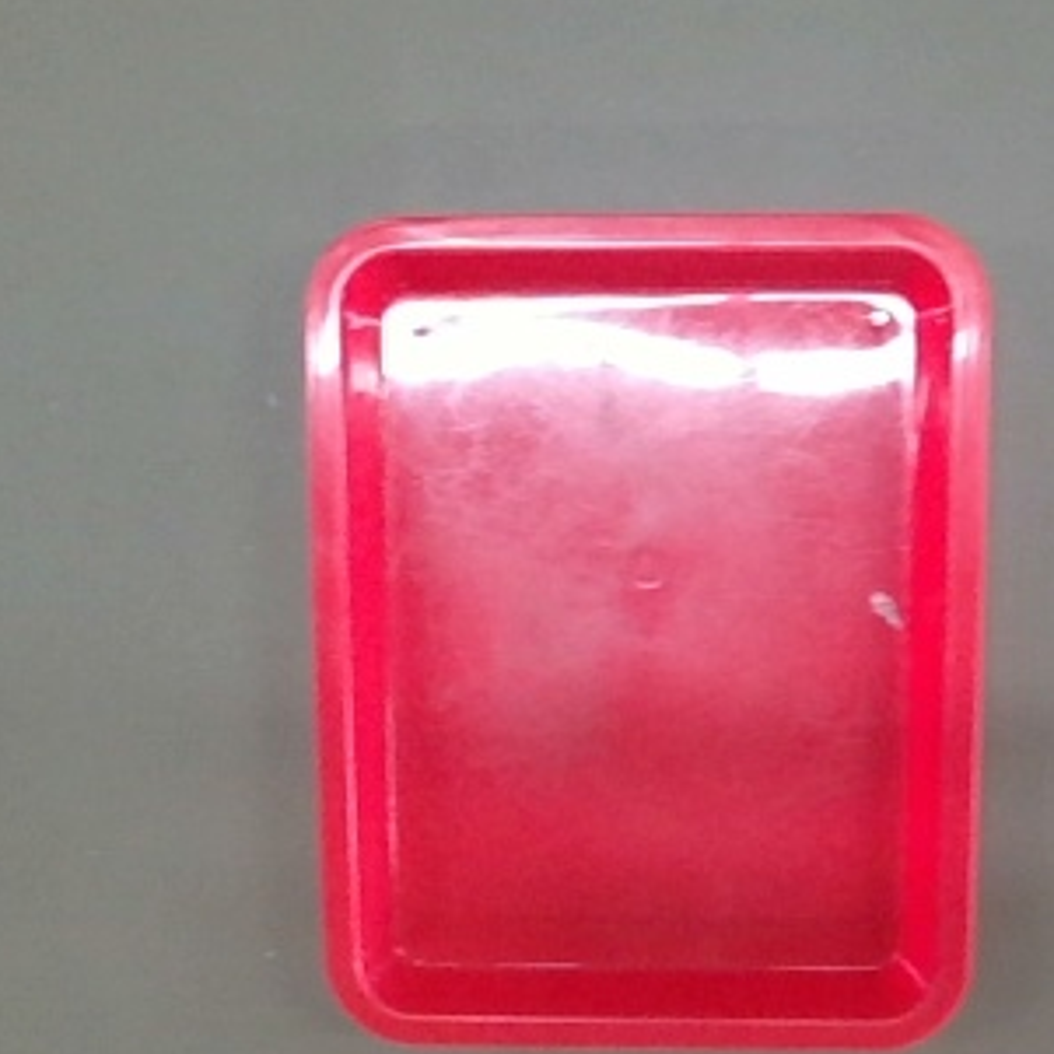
Could you tell me the width of the tray located at x=649, y=684? (in cm) A rough figure will do. Tell me briefly.
Answer: For the tray located at x=649, y=684, the width is 27 cm.
How much distance separates the camera from the tray located at x=649, y=684? (in cm) A rough figure will do. Use a full sentence.
Answer: The photo places the tray located at x=649, y=684 at a depth of 57 cm.
